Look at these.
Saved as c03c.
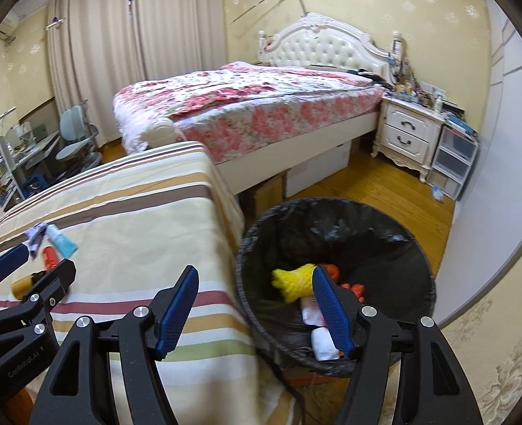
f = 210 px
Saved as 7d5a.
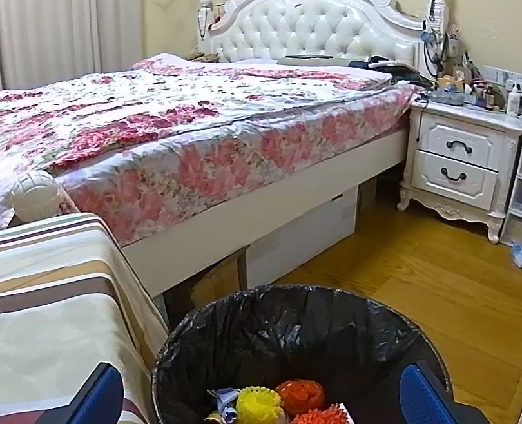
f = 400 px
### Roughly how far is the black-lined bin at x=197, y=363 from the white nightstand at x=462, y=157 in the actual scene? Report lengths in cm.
160.3 cm.

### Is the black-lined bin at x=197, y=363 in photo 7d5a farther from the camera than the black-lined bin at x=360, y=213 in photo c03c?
Yes.

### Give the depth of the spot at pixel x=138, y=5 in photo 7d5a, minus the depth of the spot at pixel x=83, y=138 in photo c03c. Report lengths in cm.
131.7 cm.

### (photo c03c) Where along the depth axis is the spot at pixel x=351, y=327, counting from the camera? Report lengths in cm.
6.7 cm.

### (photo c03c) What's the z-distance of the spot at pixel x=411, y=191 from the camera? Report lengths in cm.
126.1 cm.

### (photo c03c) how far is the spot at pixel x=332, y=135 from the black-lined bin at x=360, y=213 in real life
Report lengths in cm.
95.9 cm.

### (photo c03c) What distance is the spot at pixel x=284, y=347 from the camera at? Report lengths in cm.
16.7 cm.

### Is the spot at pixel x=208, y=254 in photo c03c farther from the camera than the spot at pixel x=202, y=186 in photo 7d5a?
No.

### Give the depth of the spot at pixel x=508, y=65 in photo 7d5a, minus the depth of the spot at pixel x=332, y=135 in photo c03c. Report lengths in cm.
52.8 cm.

